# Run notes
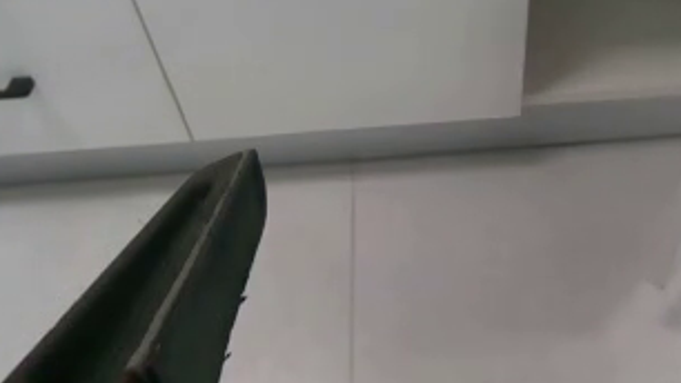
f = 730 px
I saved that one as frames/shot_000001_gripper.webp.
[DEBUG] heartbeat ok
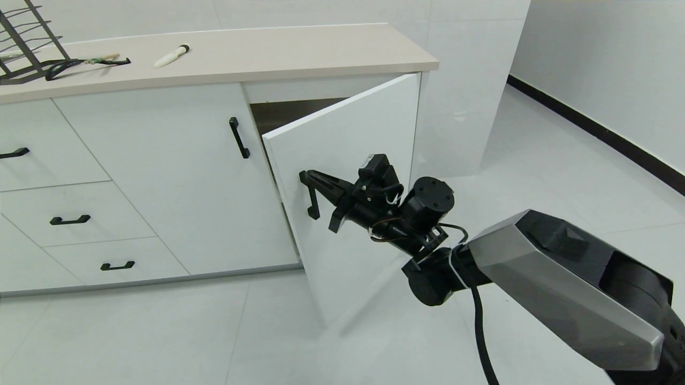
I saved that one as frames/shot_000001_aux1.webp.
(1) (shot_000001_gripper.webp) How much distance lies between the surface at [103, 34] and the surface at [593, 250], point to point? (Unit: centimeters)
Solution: Approx. 56.2 centimeters
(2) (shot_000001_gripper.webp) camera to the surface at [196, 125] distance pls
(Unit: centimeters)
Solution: Approx. 84.0 centimeters
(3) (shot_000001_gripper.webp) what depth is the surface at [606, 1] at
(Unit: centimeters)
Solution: Approx. 86.9 centimeters
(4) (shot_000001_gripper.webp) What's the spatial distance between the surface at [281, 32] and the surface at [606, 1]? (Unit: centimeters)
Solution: Approx. 41.7 centimeters
